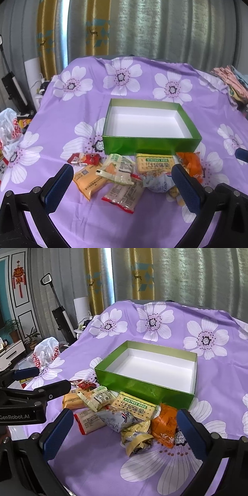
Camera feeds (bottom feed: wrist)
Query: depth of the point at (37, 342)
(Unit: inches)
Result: about 73.6 in
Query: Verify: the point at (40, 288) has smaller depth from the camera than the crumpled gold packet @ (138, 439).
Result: no
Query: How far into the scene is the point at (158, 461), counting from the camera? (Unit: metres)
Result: about 0.186 m
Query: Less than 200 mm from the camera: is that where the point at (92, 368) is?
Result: no
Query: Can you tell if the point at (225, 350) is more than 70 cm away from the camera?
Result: no
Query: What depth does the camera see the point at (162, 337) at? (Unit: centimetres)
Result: about 62.2 cm
